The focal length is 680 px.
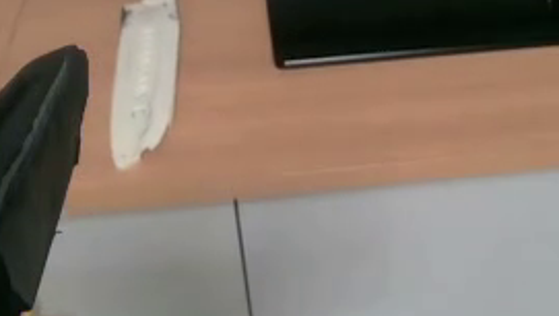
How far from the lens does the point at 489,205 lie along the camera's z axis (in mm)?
470

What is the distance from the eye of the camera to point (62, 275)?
486 mm

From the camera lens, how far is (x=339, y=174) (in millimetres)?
416

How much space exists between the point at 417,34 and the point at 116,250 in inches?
10.22

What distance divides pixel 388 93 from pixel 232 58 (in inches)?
4.43

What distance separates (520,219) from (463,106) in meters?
0.107

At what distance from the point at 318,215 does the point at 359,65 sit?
10.7 cm

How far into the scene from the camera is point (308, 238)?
48.4 centimetres

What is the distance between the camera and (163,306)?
541mm

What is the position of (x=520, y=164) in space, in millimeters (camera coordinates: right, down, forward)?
(154, 3, 428)

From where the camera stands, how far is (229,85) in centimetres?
45.5

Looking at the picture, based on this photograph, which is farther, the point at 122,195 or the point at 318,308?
the point at 318,308

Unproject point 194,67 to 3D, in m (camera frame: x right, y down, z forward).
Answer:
(-0.058, -0.064, 0.468)

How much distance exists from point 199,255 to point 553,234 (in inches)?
10.43

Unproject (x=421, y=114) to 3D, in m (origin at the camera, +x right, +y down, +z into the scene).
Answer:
(0.093, -0.029, 0.438)

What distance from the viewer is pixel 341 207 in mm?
453

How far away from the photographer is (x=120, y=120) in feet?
1.400

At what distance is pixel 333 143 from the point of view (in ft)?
1.392

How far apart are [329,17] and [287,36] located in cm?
3.8
